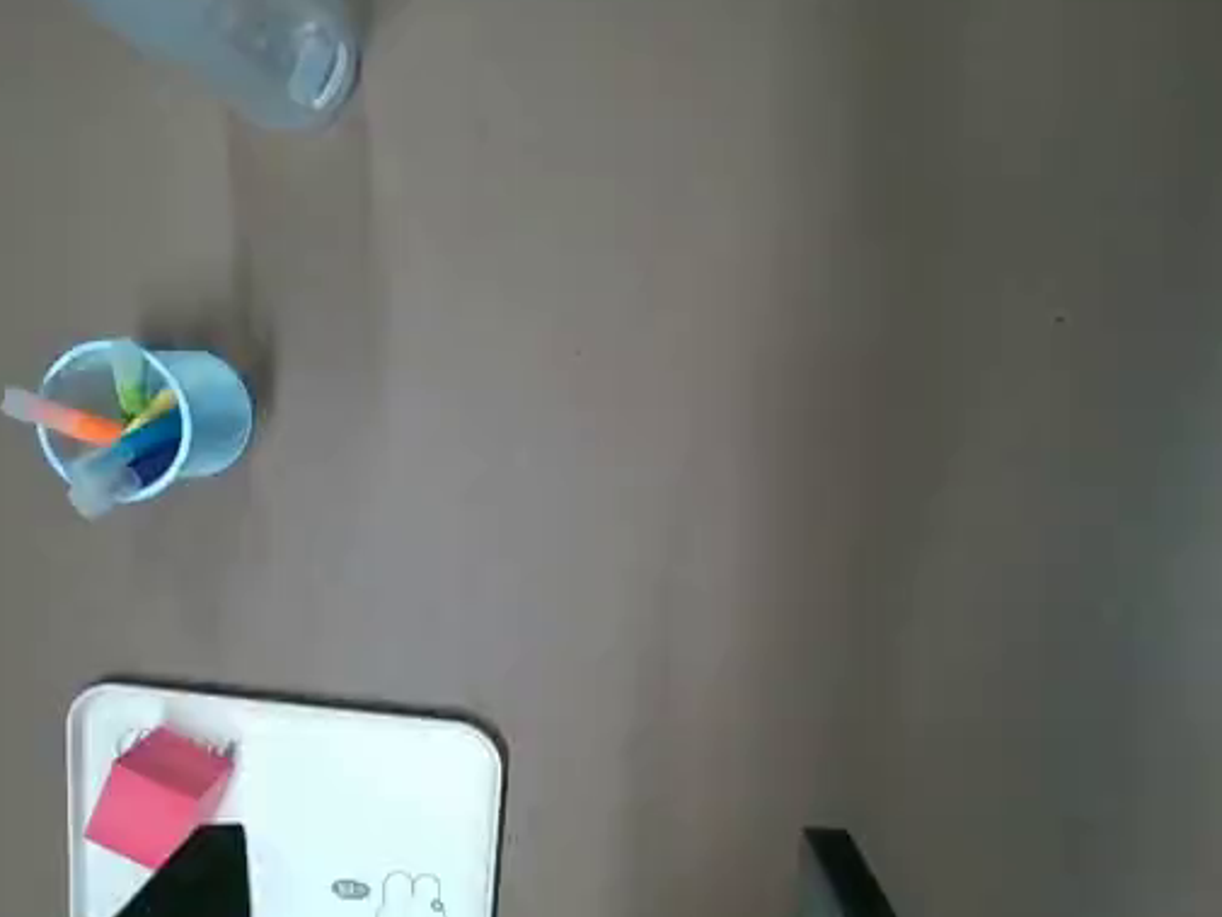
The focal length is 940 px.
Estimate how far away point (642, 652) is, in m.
0.63
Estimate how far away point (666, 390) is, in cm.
59.8
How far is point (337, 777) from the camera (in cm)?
65.6
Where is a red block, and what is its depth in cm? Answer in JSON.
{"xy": [165, 789], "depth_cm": 60.6}
